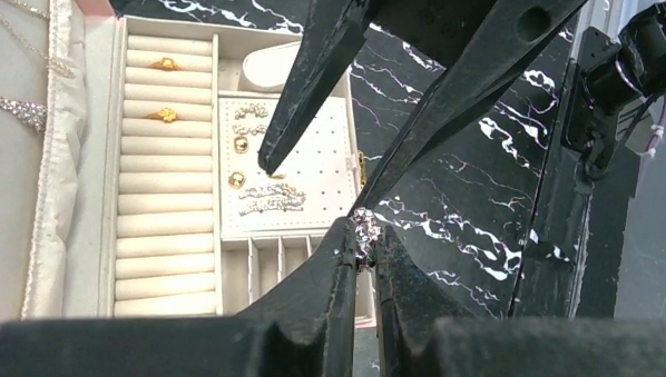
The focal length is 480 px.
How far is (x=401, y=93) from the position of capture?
0.498 metres

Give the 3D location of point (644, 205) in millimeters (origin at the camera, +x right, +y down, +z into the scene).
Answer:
(378, 21, 552)

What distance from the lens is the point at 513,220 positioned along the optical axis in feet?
1.608

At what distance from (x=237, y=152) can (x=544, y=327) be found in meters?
0.328

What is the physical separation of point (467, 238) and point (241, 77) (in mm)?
262

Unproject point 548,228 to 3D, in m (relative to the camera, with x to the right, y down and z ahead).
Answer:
(0.231, 0.043, 0.499)

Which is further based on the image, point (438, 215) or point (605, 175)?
point (605, 175)

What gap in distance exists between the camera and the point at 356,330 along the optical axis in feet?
1.350

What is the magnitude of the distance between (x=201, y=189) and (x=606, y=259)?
43.3 cm

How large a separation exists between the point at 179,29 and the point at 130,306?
19.7cm

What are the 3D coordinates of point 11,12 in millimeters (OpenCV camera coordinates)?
(-161, -89, 251)

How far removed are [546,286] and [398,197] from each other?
181mm

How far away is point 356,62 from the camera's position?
1.616 ft

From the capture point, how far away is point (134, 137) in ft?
1.108

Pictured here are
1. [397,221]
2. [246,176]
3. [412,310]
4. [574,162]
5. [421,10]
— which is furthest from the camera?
[574,162]

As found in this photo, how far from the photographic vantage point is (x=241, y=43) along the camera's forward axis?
0.375 m

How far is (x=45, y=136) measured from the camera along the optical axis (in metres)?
0.268

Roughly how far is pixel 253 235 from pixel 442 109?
0.219m

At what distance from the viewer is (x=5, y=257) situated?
0.232 metres

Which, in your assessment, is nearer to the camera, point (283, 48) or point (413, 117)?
point (413, 117)

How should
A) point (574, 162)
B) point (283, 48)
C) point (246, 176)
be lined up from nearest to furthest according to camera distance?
point (246, 176) → point (283, 48) → point (574, 162)

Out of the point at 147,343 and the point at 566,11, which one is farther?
the point at 566,11

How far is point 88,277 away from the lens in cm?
29.7
